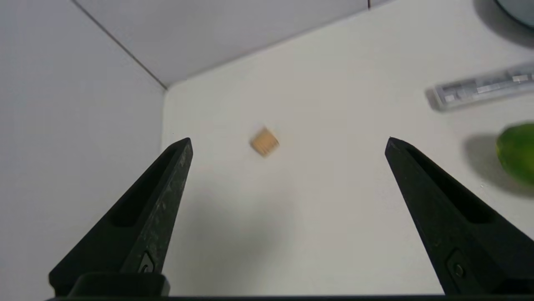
[INFO] true width of the small tan block seen at (265, 142): 3.6cm
[INFO] the small tan block seen at (265, 142) range from camera: 39.2cm
